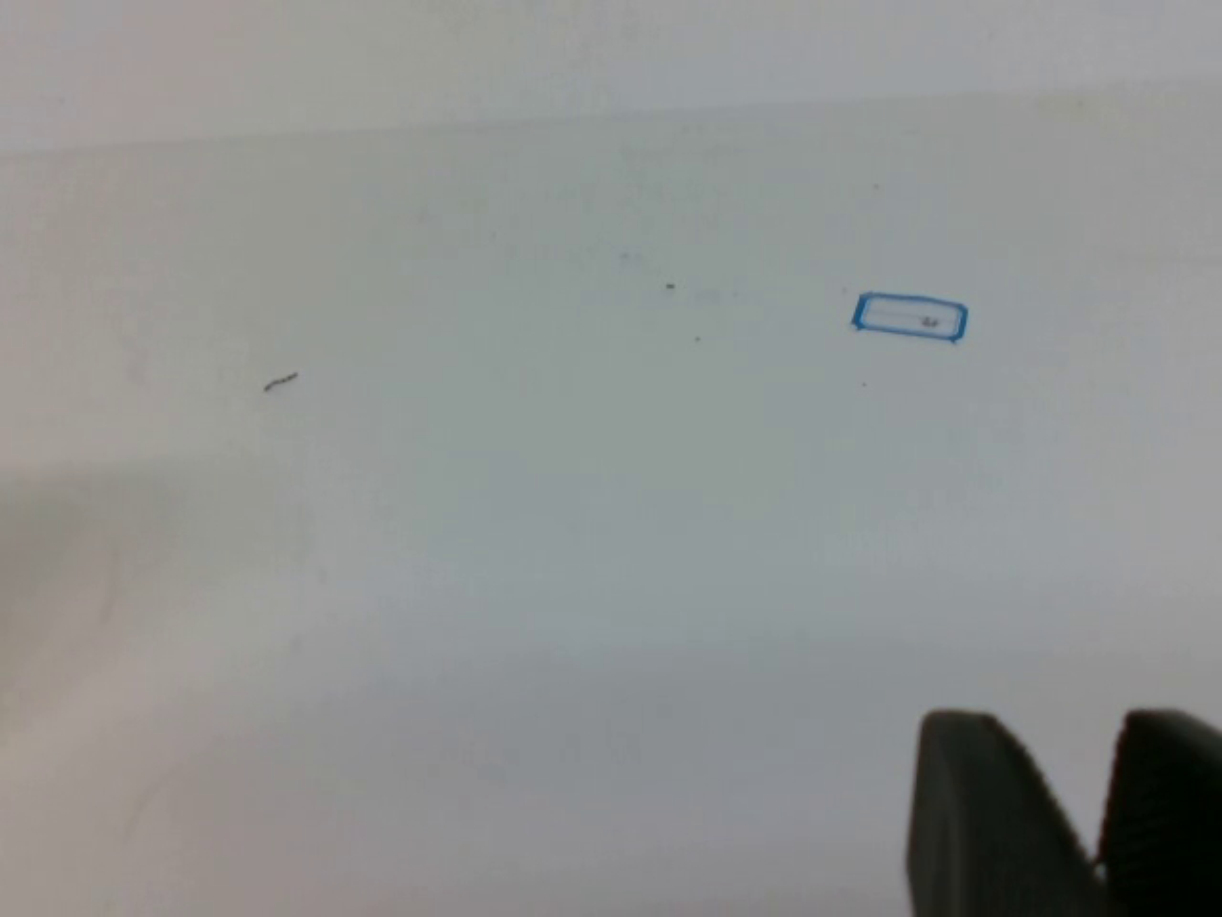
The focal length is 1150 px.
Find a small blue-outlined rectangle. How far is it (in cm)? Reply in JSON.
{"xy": [919, 316], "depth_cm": 42.3}
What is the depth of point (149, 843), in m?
0.294
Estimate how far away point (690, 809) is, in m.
0.294
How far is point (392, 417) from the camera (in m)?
0.403
